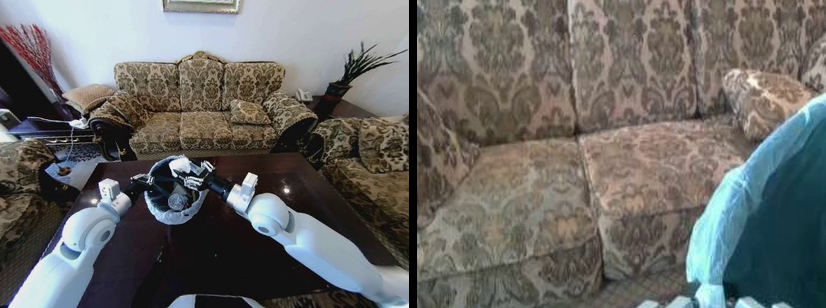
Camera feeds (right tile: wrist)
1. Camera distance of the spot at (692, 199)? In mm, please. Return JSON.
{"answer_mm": 1121}
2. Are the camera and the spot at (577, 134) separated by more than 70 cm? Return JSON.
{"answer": true}
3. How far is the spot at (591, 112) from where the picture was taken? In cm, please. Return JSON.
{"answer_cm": 161.0}
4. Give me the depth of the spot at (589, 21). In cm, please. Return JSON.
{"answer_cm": 158.2}
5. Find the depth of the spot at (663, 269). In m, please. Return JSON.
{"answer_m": 1.127}
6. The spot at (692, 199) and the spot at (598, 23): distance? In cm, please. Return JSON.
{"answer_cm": 74.8}
